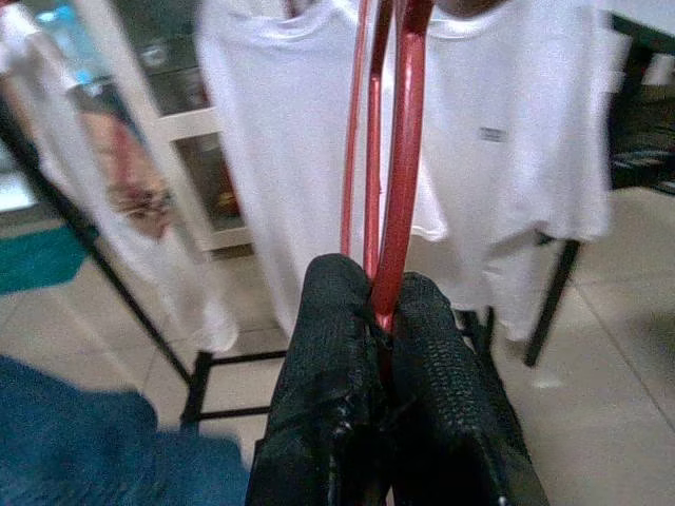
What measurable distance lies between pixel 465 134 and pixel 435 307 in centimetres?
50.8

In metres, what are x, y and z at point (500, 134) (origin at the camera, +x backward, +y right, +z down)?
(-0.507, 0.193, -0.134)

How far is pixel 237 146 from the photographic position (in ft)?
2.120

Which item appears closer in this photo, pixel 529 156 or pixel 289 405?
pixel 289 405

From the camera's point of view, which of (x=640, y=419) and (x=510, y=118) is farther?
(x=640, y=419)

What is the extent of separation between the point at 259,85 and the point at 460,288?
44.1 cm

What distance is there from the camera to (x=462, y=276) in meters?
0.683

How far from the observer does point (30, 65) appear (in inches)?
17.49

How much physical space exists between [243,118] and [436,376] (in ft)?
1.990

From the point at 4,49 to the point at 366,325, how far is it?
21.49 inches

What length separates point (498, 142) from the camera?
51.5 cm

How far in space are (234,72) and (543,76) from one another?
37.6 centimetres

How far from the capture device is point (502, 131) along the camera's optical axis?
0.502 meters

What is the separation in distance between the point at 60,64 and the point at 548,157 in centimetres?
51.3

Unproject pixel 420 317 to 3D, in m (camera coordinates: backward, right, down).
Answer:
(-0.072, 0.014, 0.012)

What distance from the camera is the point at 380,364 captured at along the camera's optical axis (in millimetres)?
69

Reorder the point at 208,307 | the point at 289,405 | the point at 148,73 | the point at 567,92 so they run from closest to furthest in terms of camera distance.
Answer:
the point at 289,405 → the point at 567,92 → the point at 208,307 → the point at 148,73

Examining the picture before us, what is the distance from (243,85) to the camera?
56.7 cm

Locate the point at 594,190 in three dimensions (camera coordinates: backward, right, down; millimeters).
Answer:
(-462, 278, -62)

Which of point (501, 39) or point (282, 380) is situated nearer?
point (282, 380)

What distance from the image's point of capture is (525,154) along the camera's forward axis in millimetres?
485

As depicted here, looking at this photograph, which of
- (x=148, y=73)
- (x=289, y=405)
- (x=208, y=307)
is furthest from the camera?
(x=148, y=73)

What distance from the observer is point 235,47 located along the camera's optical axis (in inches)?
21.02
